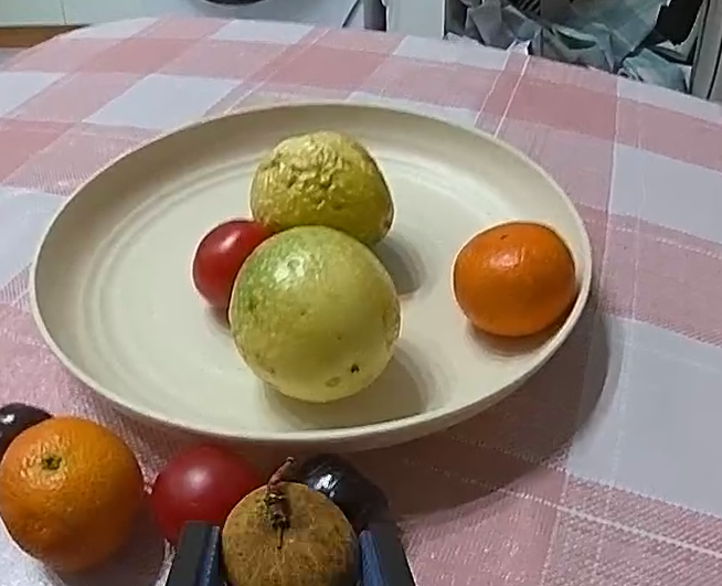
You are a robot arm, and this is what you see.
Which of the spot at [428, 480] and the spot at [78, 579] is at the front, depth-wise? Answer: spot at [78, 579]
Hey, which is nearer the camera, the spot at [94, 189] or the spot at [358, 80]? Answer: spot at [94, 189]
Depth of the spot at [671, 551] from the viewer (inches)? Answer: 6.4
